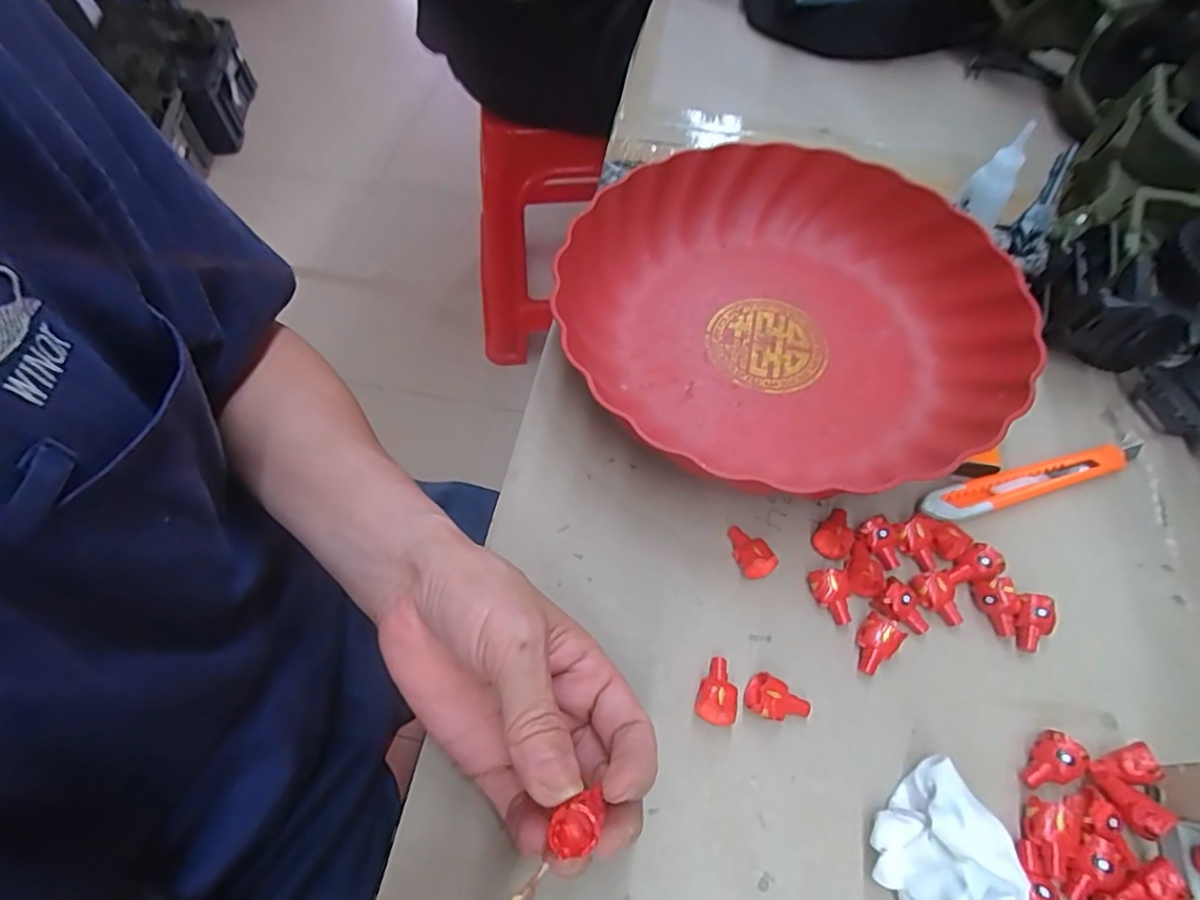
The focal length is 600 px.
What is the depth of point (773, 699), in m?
0.246
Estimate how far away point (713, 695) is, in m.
0.249
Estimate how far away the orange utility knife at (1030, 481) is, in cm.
31.3
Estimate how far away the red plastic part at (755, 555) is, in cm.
28.9
